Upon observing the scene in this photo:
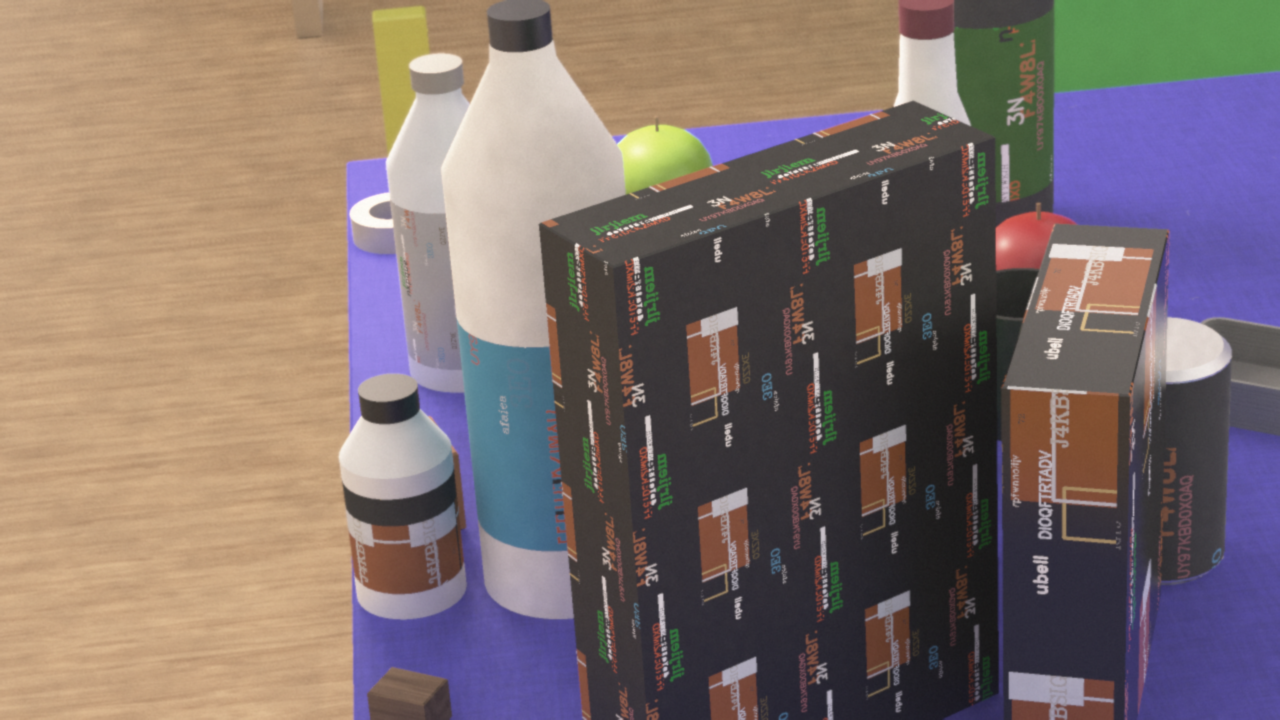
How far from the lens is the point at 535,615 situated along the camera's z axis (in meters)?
1.425

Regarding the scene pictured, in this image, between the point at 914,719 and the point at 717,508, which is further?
the point at 914,719

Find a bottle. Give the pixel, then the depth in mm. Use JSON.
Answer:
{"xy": [401, 504], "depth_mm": 1401}

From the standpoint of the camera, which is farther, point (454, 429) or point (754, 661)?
point (454, 429)

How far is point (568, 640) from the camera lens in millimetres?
1405

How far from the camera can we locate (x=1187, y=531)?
4.582 ft

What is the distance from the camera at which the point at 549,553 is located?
1.405 metres

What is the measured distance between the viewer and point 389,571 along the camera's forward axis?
1420mm

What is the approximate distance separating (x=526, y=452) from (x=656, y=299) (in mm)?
264

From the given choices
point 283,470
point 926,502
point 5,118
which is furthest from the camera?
point 5,118

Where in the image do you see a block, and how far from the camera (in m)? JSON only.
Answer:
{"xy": [409, 697], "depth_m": 1.327}

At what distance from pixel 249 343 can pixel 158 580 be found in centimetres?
60.9

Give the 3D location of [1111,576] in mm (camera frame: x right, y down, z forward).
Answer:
(204, 94, 1212)

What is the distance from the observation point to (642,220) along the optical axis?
1152 mm

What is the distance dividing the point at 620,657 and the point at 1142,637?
10.26 inches

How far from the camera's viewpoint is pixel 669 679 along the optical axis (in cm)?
121.3

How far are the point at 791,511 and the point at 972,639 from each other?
147 millimetres

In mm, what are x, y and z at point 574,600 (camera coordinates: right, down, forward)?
(-29, 106, 1239)

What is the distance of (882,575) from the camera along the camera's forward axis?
1264 mm
